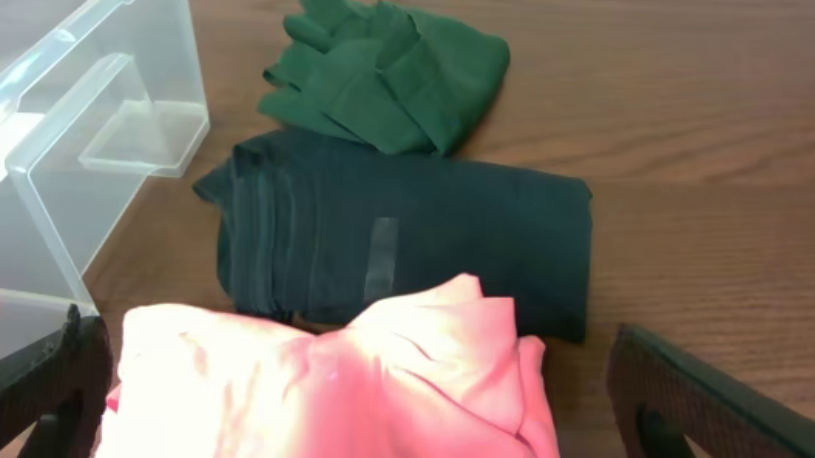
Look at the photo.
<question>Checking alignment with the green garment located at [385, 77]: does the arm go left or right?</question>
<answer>right</answer>
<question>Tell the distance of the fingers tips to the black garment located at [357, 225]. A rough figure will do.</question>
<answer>0.16 m</answer>
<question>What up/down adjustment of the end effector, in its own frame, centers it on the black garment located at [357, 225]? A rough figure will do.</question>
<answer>down by 0.05 m</answer>
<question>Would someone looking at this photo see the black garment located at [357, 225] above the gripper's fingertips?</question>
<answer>yes</answer>
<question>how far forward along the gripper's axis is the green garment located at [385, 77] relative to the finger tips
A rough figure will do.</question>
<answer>0.22 m</answer>
